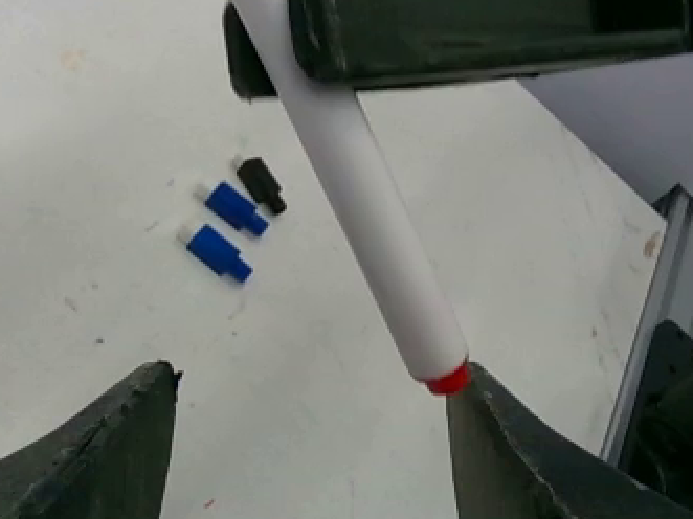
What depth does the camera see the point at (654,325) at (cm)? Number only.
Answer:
58.7
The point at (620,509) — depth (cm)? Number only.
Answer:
8.2
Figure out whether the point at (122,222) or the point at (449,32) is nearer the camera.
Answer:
point at (449,32)
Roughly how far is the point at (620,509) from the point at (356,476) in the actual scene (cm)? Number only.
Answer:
31.4
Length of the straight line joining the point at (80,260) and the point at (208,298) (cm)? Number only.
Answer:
6.2
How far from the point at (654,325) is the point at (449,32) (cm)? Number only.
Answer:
52.4
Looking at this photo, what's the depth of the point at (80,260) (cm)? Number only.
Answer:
36.9
